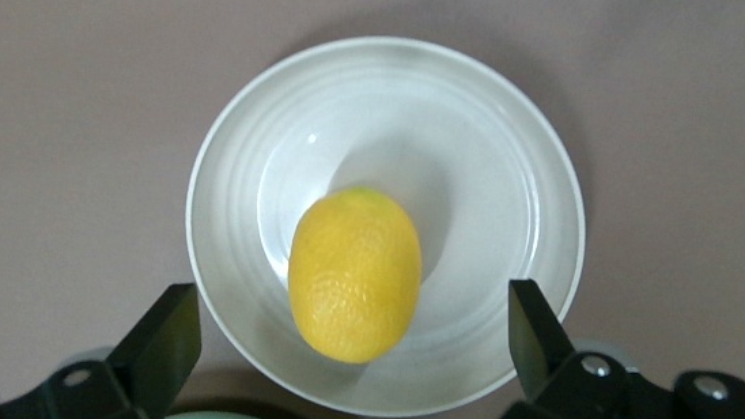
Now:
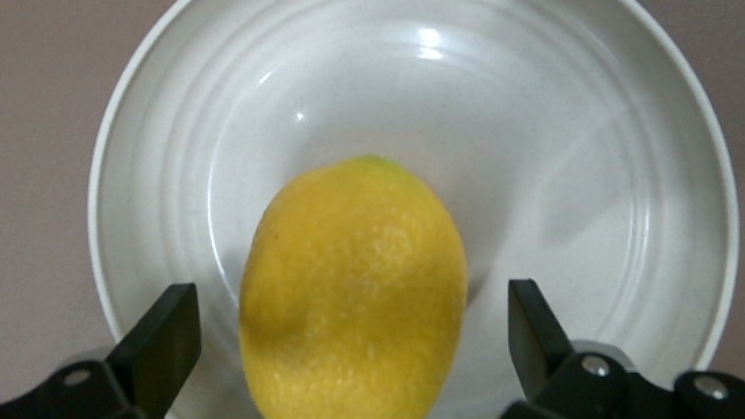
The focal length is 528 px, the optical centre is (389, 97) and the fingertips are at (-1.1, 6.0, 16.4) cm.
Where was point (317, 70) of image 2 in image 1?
[322, 127]
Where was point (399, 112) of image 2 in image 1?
[376, 152]
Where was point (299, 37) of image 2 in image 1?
[308, 108]
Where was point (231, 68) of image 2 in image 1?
[268, 130]
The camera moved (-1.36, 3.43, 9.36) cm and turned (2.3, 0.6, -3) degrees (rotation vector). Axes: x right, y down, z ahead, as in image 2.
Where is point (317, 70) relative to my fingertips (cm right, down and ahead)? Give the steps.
Match in image 1: (322, 127)
Lens distortion: small
Corrected for the turn = (322, 127) rotated by (-2.3, -0.6, 3) degrees = (314, 145)
Parallax in y = 145 - 70 = 75 px
Pixels from centre = 145 - 97 = 48 px
Depth = (focal length · move down - pixels from centre · move ahead) / parallax = (528 · 3.43 - 48 · 9.36) / 75 = (1811.04 - 449.28) / 75 = 1361.76 / 75 = 18.2 cm
Right of the camera = (x - centre x) · depth / focal length = (317 - 389) · 18.2 / 528 = -2.5 cm
Down from the camera = (y - centre y) · depth / focal length = (70 - 97) · 18.2 / 528 = -0.9 cm
Offset = (right, down, depth) - fingertips = (-2.5, -0.9, 18.2) - (-1.1, 6.0, 16.4) = (-1.4, -6.9, 1.8) cm
Between the fingers? no
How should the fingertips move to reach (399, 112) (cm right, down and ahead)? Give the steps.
Match in image 1: (376, 152)
Lens distortion: small
Corrected for the turn = (376, 152) rotated by (-2.3, -0.6, 3) degrees = (367, 173)
Parallax in y = 173 - 112 = 61 px
Pixels from centre = 173 - 97 = 76 px
Depth = (focal length · move down - pixels from centre · move ahead) / parallax = (528 · 3.43 - 76 · 9.36) / 61 = (1811.04 - 711.36) / 61 = 1099.68 / 61 = 18.0 cm
Right of the camera = (x - centre x) · depth / focal length = (399 - 389) · 18.0 / 528 = 0.3 cm
Down from the camera = (y - centre y) · depth / focal length = (112 - 97) · 18.0 / 528 = 0.5 cm
Offset = (right, down, depth) - fingertips = (0.3, 0.5, 18.0) - (-1.1, 6.0, 16.4) = (1.4, -5.5, 1.6) cm
Between the fingers? no
